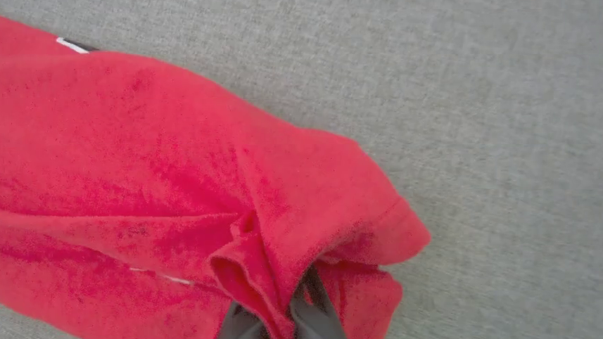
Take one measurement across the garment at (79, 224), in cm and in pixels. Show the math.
Physical size ≈ 13.0 cm
Edges: (41, 319), (149, 58)
Apparent size = √((149 − 41)² + (319 − 58)²) = 282 px
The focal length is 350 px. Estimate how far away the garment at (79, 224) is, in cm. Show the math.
Depth = focal length × physical size / apparent size = 350 × 13.0 / 282 = 16.1 cm
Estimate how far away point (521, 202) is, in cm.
13.7
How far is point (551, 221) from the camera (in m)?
0.135
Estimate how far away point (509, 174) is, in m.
0.138
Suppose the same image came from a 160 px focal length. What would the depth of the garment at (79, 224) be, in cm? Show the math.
Depth = focal length × physical size / apparent size = 160 × 13.0 / 282 = 7.4 cm
